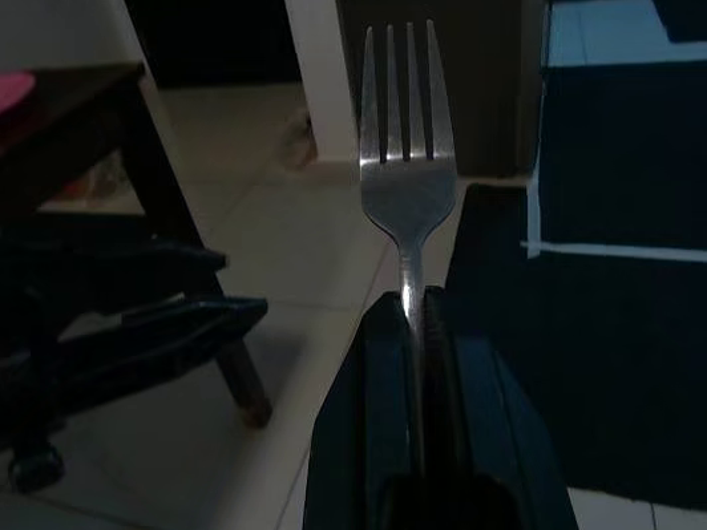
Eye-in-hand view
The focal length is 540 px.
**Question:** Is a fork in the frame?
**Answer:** yep

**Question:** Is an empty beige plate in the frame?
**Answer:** nope

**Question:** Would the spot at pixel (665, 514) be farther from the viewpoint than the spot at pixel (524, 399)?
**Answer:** yep

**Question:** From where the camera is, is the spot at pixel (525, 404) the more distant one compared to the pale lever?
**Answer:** I can't find the pale lever in this picture.

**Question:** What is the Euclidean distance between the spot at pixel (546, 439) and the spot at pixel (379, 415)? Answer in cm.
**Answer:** 2.2 centimeters

